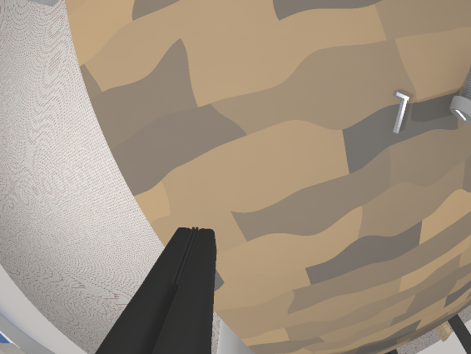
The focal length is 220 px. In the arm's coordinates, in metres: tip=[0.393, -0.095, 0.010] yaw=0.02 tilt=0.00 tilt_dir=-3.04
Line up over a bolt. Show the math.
Bolt: at (469, 92)
Going straight down, the gripper lands at: (222, 170)
Gap right in the image ≈ 0.224 m
Gap up in the image ≈ 0.083 m
Image right, in the arm's axes = (cos(yaw), sin(yaw)) = (cos(0.02), sin(0.02)) = (1.000, 0.020)
Image up, in the arm's axes = (-sin(yaw), cos(yaw)) = (-0.020, 1.000)
Move = gap right × image right + gap up × image up = 0.224 × (1.000, 0.020) + 0.083 × (-0.020, 1.000) = (0.222, 0.087) m
Target = tip + move = (0.393, -0.095) + (0.222, 0.087) = (0.615, -0.008) m
Distance to move = √(0.222² + 0.087²) = 0.238 m
Lined up to begin with (within 0.02 m)? 0.238 ≥ 0.02, so no
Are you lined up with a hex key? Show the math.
Hex key: at (400, 109)
Going straight down, the gripper lands at: (222, 170)
Gap right in the image ≈ 0.147 m
Gap up in the image ≈ 0.055 m
Image right, in the arm's axes = (cos(yaw), sin(yaw)) = (cos(0.02), sin(0.02)) = (1.000, 0.020)
Image up, in the arm's axes = (-sin(yaw), cos(yaw)) = (-0.020, 1.000)
Move = gap right × image right + gap up × image up = 0.147 × (1.000, 0.020) + 0.055 × (-0.020, 1.000) = (0.146, 0.058) m
Target = tip + move = (0.393, -0.095) + (0.146, 0.058) = (0.539, -0.037) m
Distance to move = √(0.146² + 0.058²) = 0.157 m
Lined up (within 0.02 m)? 0.157 ≥ 0.02, so no
